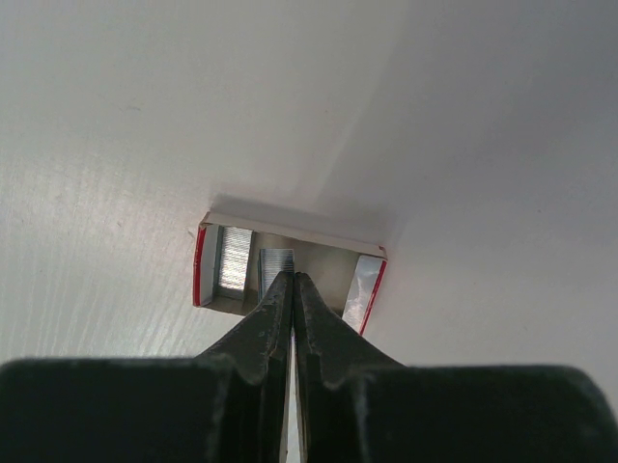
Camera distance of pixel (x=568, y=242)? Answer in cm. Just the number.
15.0
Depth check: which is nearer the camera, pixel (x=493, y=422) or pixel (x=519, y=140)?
pixel (x=493, y=422)
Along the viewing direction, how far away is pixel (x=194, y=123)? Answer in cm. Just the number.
14.1
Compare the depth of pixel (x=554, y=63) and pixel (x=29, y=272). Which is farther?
pixel (x=29, y=272)
